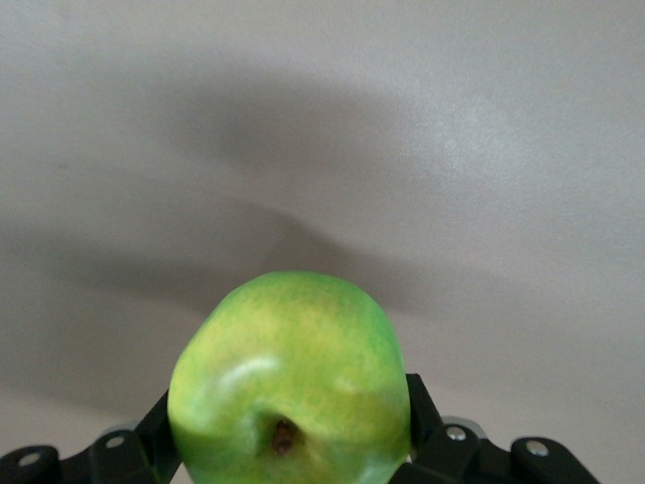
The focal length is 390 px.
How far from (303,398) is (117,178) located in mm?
181

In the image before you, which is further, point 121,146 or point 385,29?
point 121,146

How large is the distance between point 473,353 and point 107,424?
25.5cm

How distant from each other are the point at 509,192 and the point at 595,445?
0.595ft

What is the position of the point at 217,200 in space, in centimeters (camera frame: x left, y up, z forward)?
(6.1, 2.5, 22.2)

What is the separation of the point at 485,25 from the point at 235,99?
13.0 cm

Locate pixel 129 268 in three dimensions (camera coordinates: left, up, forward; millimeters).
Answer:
(120, -15, 238)

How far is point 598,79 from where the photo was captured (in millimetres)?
191

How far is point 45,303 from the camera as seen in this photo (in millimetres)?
249

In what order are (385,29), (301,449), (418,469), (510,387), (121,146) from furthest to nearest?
(510,387)
(121,146)
(385,29)
(301,449)
(418,469)

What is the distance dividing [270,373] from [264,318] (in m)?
0.016

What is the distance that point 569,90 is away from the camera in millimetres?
193

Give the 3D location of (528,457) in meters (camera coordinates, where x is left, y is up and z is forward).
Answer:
(-0.051, -0.053, 0.096)

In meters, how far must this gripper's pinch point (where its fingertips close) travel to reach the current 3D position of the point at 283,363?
0.064

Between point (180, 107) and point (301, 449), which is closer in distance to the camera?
point (301, 449)

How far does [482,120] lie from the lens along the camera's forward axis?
0.656ft

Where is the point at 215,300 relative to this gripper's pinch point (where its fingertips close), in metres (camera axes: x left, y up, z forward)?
(0.057, 0.024, 0.077)

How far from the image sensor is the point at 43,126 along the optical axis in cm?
21.6

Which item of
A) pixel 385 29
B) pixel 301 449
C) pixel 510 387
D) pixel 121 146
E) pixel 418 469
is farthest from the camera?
pixel 510 387

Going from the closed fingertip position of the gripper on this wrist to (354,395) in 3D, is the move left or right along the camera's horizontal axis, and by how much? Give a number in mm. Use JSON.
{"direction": "right", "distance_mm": 19}

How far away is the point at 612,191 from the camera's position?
0.205 m

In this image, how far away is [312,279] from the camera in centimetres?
12.9

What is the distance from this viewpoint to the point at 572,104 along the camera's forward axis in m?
0.195

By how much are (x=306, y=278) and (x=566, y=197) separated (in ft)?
0.530

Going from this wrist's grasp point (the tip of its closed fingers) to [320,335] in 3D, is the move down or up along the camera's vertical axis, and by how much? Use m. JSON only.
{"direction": "up", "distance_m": 0.034}

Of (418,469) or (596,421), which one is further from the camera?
(596,421)

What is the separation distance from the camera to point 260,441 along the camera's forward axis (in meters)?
0.111
